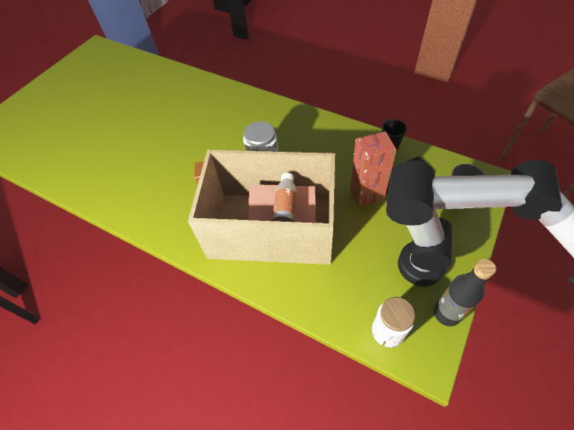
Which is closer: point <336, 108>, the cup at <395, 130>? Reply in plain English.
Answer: The cup at <395, 130> is nearer.
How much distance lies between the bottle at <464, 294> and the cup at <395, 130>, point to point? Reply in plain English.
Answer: Just about 0.545 m.
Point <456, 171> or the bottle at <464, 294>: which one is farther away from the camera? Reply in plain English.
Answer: Point <456, 171> is farther.
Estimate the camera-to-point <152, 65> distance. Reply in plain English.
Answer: I'd say 1.393 m.
